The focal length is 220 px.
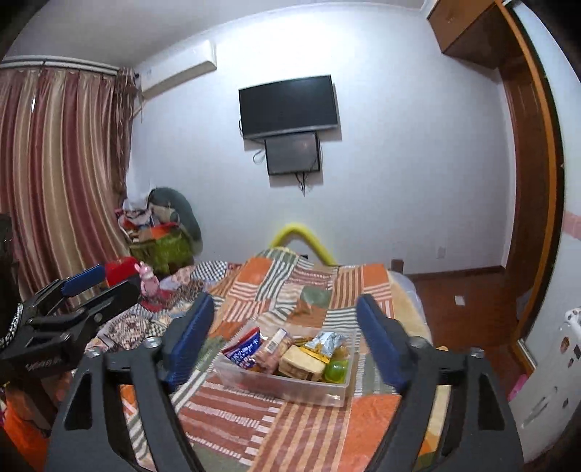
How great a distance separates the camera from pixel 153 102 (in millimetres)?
1687

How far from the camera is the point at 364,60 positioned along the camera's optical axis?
125.0 cm

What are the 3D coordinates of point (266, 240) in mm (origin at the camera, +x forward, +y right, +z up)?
(1877, -142, 8)

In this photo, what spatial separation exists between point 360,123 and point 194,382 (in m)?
1.76

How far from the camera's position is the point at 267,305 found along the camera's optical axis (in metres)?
0.76

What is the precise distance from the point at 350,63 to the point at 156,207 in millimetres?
2063

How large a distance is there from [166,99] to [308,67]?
4.539 ft

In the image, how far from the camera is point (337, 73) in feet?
4.39

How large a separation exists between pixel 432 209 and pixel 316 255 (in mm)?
1048

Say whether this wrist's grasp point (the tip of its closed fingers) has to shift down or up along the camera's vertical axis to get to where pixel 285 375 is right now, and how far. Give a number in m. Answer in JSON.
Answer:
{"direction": "down", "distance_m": 0.201}

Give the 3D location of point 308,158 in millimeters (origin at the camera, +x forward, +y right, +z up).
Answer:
(1534, 175, 597)

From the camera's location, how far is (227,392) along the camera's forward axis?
1.233 ft

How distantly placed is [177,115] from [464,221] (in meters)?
2.75

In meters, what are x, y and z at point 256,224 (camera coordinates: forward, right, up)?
(1.854, -0.225, 0.138)

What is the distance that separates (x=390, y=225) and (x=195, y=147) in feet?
5.80

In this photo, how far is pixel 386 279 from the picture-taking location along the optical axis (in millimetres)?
768

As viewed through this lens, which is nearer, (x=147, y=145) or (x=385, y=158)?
(x=385, y=158)

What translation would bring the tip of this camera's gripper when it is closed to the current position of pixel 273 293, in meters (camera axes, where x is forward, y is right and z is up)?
(0.694, -0.037, -0.156)

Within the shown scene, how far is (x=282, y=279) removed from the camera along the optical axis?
0.92 m

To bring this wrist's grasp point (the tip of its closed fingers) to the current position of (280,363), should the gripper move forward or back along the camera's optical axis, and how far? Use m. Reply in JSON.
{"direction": "forward", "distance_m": 0.219}

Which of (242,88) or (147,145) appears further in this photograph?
(147,145)

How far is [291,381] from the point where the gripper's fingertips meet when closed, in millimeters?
271

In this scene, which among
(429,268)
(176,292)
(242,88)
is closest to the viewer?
(176,292)

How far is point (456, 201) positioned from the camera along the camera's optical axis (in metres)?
1.43

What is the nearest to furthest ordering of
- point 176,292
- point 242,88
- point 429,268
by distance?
point 176,292
point 242,88
point 429,268

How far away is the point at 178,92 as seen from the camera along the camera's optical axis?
1.61 metres

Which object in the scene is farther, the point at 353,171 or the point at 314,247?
the point at 314,247
